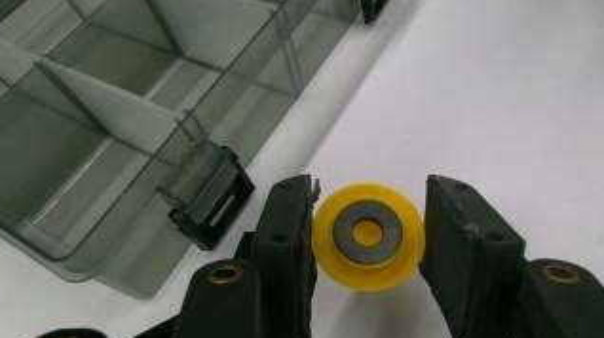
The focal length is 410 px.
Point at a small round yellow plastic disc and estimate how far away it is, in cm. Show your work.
Position in the image: (365, 278)
Opposite edges: (368, 185), (368, 291)
Span in pixels = 291 - 185 = 106 px
Physical span ~ 2.5 cm
Distance from the camera = focal length * physical span / span in pixels = 410 * 2.5 / 106 = 9.7 cm
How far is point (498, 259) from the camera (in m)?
0.074
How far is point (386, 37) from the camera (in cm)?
17.9
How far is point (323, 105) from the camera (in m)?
0.165
